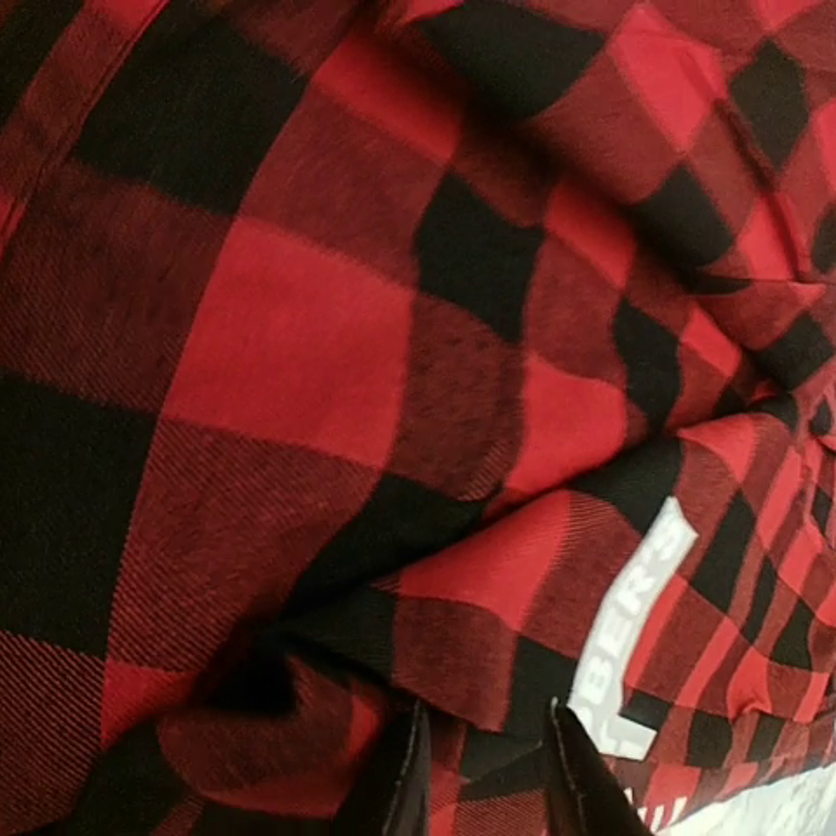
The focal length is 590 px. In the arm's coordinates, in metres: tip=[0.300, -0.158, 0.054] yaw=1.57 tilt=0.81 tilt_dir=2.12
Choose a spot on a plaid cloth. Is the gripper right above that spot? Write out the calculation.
Plaid cloth: at (343, 323)
Spot straight below the gripper: (449, 714)
Offset right in the picture: about -0.009 m
Offset up in the picture: about 0.073 m
Picture right, in the arm's axes = (cos(yaw), sin(yaw)) = (cos(1.57), sin(1.57)) = (0.001, 1.000)
Picture up, in the arm's axes = (-sin(yaw), cos(yaw)) = (-1.000, 0.001)
Move = offset right * picture right + offset up * picture up = -0.009 * (0.001, 1.000) + 0.073 * (-1.000, 0.001) = (-0.073, -0.009) m
Target = tip + move = (0.300, -0.158) + (-0.073, -0.009) = (0.227, -0.167) m
Distance to move = sqrt((-0.073)^2 + (-0.009)^2) = 0.074 m
Lined up (within 0.02 m)? 0.074 >= 0.02, so no
